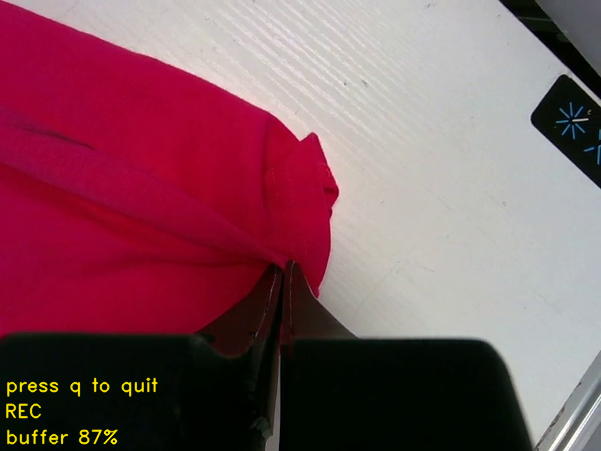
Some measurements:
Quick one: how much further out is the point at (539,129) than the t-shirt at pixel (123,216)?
about 4.9cm
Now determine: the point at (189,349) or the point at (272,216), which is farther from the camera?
the point at (272,216)
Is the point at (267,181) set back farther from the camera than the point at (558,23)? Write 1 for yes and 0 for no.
0
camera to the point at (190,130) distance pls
about 15.5cm
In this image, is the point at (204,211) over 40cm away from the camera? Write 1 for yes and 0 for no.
0
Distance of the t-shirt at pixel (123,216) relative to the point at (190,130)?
about 4.5cm
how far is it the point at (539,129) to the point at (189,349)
about 22.3cm
